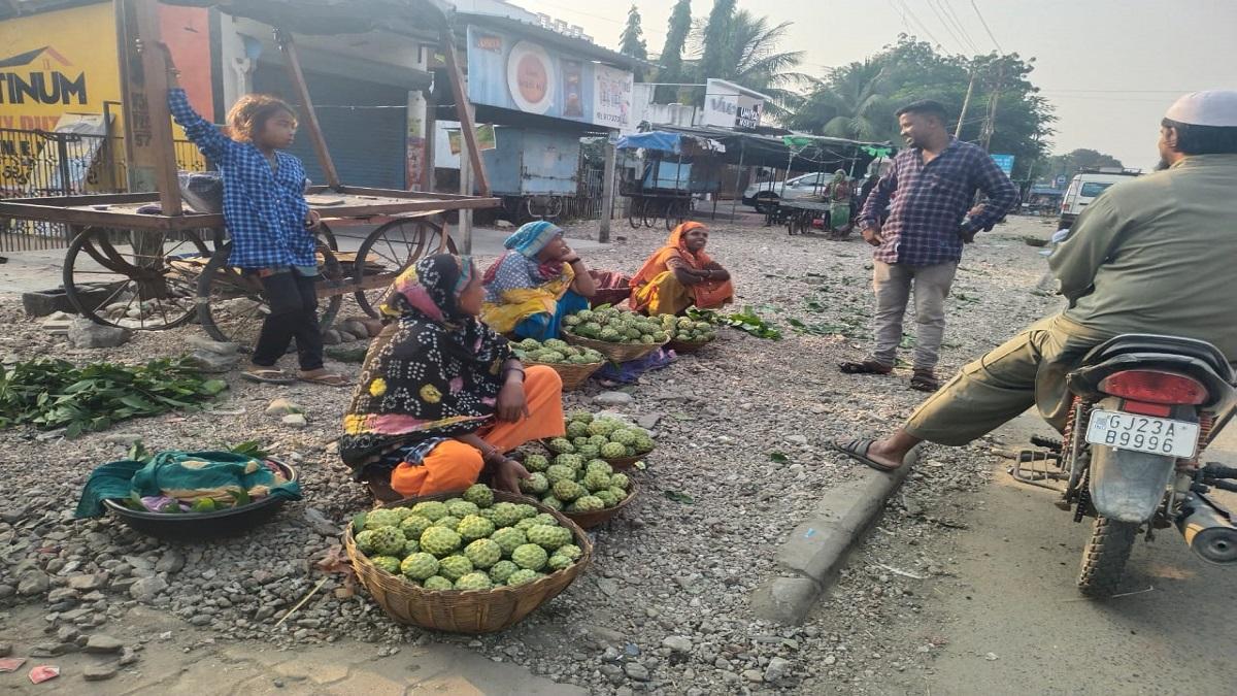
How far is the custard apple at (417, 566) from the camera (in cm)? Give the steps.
Edge pixels: (400, 566), (439, 566)
Real size ≈ 12.5 cm
Size in the image = 439 - 400 = 39 px
Focal length ≈ 740 px
Depth = focal length × real size / size in the image = 740 × 12.5 / 39 = 237.2 cm
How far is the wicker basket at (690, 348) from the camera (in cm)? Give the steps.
Edge pixels: (666, 346), (704, 348)
Real size ≈ 31.4 cm
Size in the image = √((704 - 666)² + (348 - 346)²) = 38 px
Depth = focal length × real size / size in the image = 740 × 31.4 / 38 = 611.5 cm
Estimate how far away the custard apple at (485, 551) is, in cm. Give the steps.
Edge pixels: (464, 553), (501, 553)
Real size ≈ 12.5 cm
Size in the image = 501 - 464 = 37 px
Depth = focal length × real size / size in the image = 740 × 12.5 / 37 = 250.0 cm
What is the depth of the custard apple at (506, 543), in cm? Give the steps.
Edge pixels: (500, 549), (524, 531)
Real size ≈ 10.7 cm
Size in the image = √((524 - 500)² + (549 - 531)²) = 30 px
Depth = focal length × real size / size in the image = 740 × 10.7 / 30 = 263.9 cm
